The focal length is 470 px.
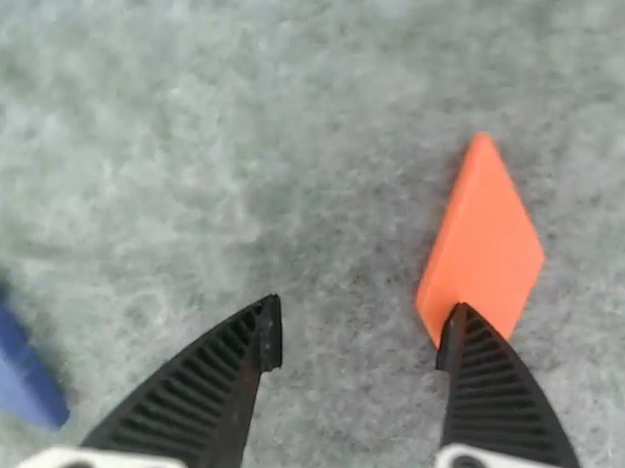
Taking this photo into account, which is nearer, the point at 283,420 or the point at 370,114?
the point at 370,114

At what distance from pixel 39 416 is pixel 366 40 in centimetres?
12.0

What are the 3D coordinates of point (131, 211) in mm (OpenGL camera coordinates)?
(-43, 5, -113)

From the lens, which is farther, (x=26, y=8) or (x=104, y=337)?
(x=104, y=337)

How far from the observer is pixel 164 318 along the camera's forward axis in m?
0.120

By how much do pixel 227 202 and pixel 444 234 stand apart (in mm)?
53

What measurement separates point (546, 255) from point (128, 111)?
107 mm

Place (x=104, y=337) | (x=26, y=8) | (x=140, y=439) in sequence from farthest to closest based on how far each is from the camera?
(x=104, y=337) → (x=26, y=8) → (x=140, y=439)

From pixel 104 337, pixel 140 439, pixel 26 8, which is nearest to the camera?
pixel 140 439

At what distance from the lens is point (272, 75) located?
106 millimetres

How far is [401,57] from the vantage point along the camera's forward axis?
10.6 centimetres

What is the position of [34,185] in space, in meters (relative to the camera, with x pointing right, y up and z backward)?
(-0.064, 0.011, -0.110)

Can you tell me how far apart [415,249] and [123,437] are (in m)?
0.076

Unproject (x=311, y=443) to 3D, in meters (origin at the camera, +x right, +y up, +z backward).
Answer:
(0.000, -0.059, -0.132)

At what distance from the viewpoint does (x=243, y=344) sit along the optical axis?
10.5 cm

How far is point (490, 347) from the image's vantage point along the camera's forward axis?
10.3 centimetres

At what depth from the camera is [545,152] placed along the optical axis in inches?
4.44

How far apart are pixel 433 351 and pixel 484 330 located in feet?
0.076

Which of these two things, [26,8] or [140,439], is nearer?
[140,439]

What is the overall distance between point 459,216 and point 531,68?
0.122ft

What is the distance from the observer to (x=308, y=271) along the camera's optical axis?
0.119 metres

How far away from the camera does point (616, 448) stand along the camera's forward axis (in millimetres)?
137

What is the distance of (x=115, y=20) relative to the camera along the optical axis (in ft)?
0.335
